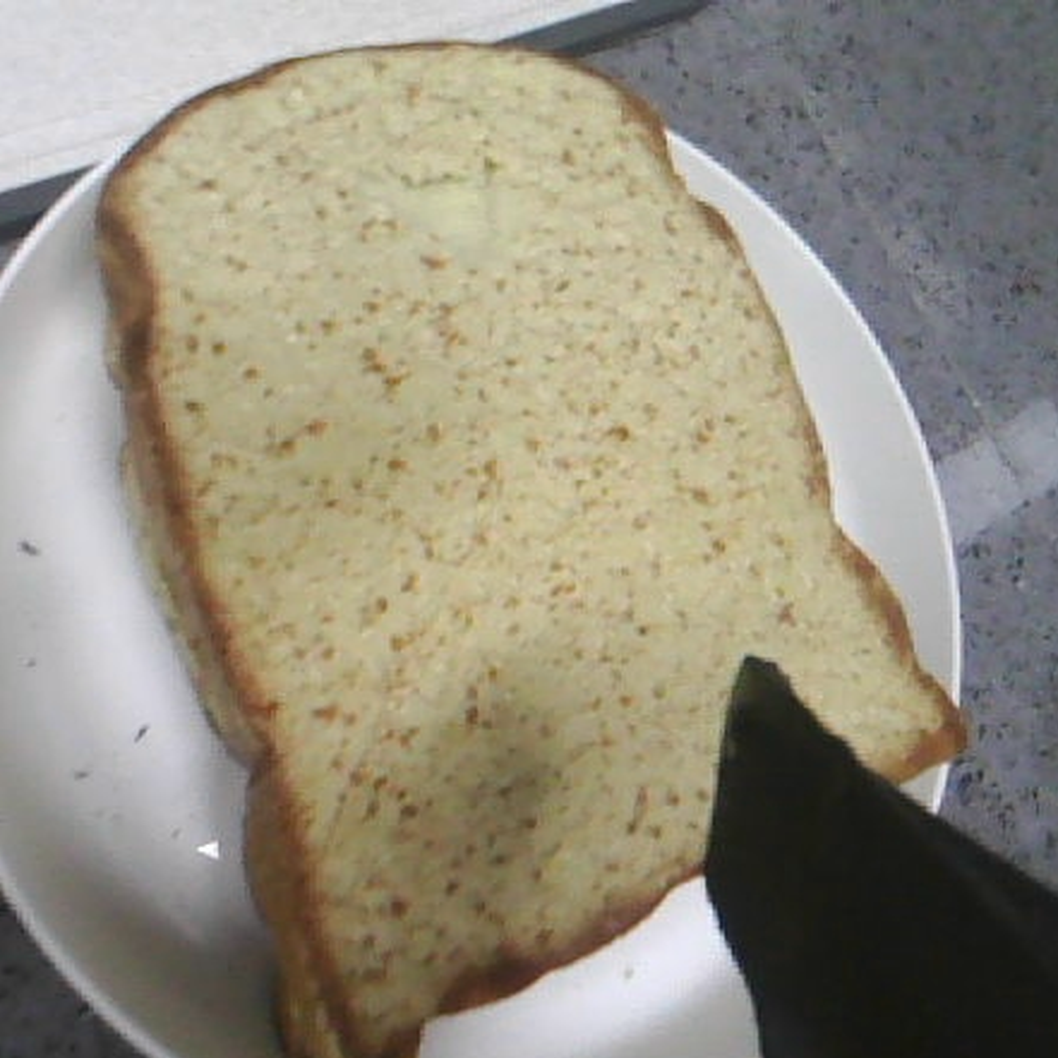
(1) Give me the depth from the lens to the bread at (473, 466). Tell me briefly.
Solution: About 17.5cm.
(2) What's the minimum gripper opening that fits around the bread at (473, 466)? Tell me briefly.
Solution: Something like 11.0cm.
